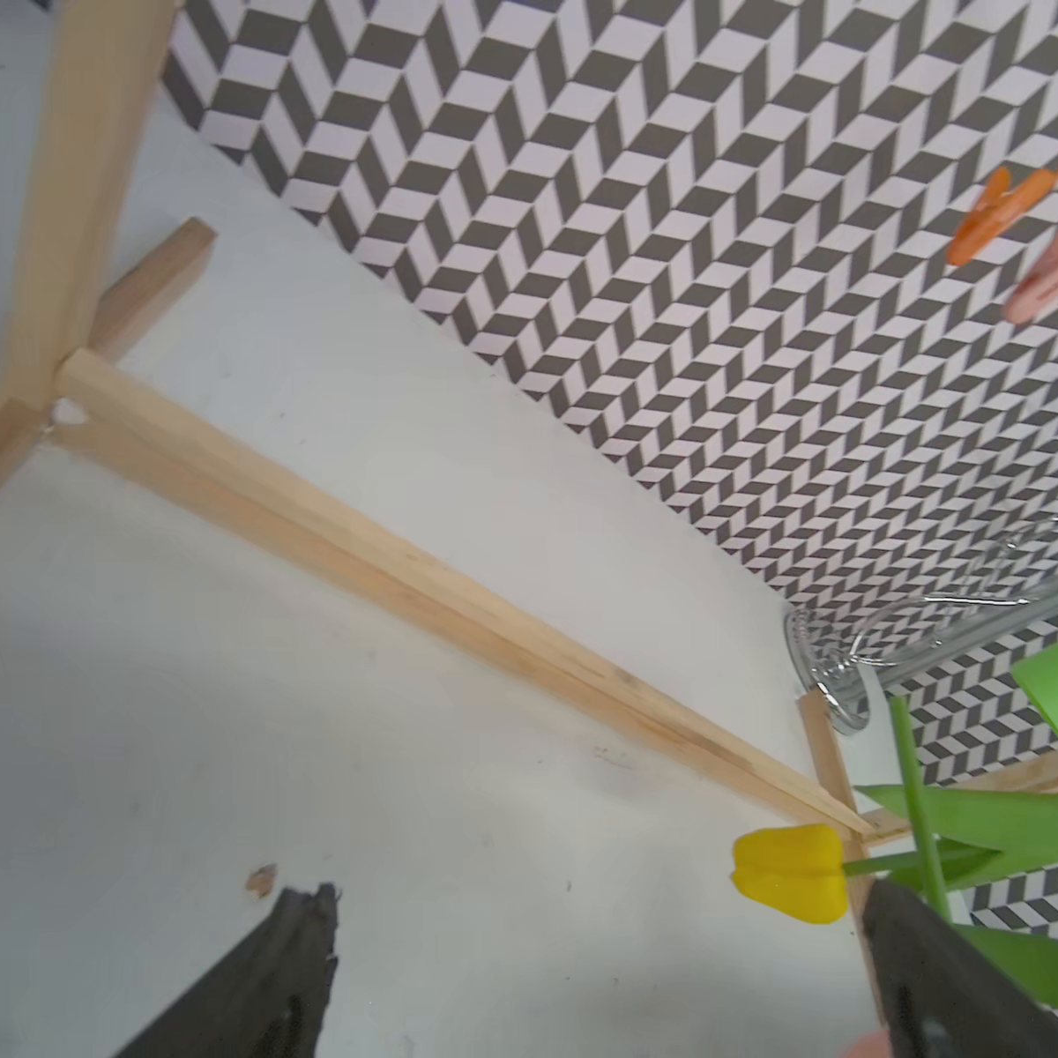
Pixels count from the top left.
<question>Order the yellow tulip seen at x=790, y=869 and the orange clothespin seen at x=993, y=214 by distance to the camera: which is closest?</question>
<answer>the yellow tulip</answer>
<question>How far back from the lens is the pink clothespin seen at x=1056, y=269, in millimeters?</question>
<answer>roughly 460 millimeters</answer>
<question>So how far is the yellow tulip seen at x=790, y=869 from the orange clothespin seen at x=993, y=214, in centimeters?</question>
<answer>roughly 46 centimeters</answer>
